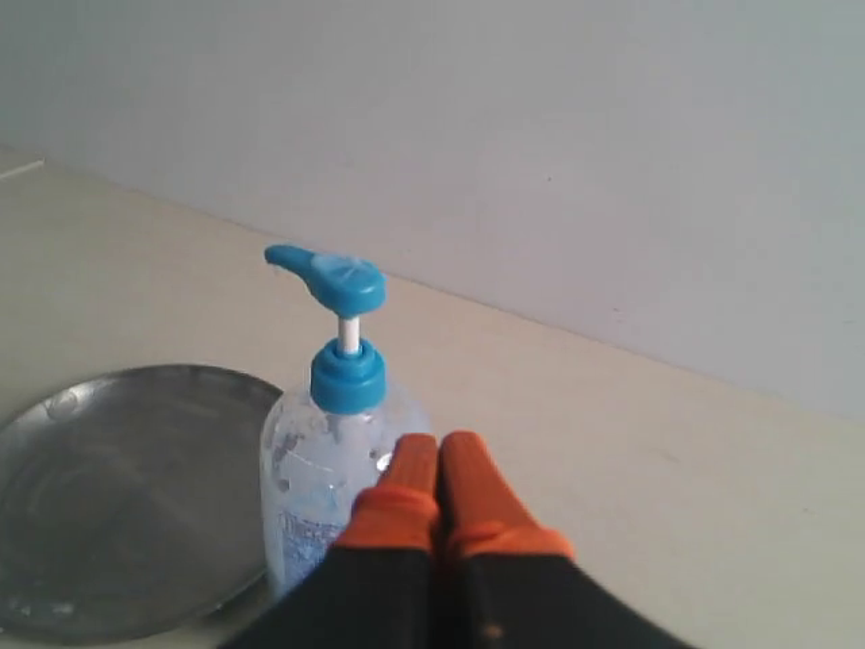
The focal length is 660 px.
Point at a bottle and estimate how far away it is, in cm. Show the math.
Location: (331, 431)
Edges: (266, 420), (428, 424)
Size in pixels = √((428 - 266)² + (424 - 420)²) = 162 px
Real size ≈ 8.0 cm
Depth = focal length · real size / size in pixels = 660 · 8.0 / 162 = 32.6 cm
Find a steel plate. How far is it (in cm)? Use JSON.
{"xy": [130, 514], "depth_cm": 47.1}
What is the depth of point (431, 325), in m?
0.70
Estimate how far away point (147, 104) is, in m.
0.81
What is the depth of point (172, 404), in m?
0.56
